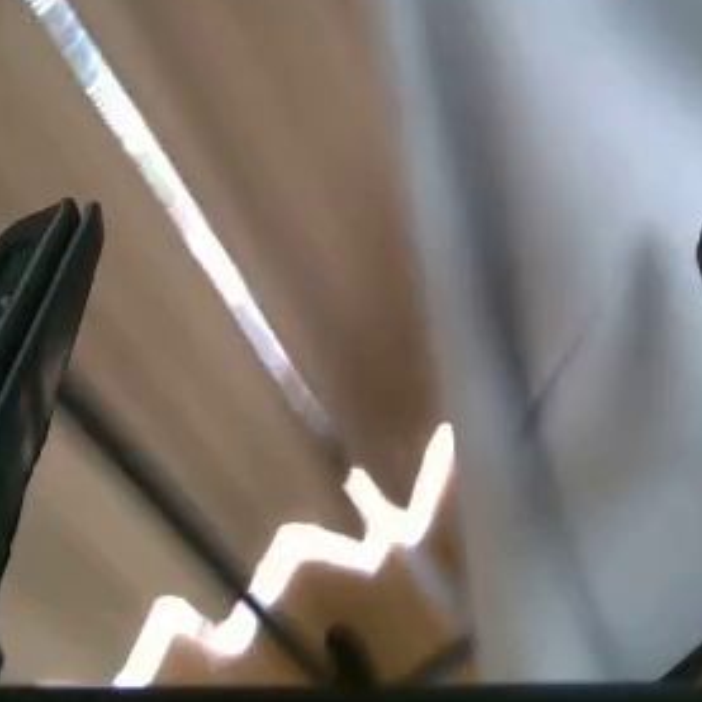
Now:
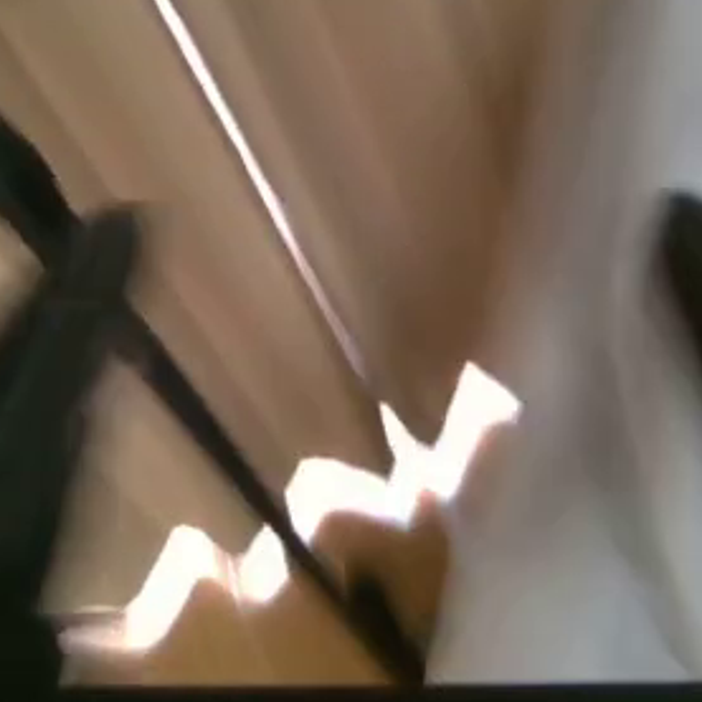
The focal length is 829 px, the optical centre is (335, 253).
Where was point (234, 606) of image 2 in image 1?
[217, 672]
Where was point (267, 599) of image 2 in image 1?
[250, 662]
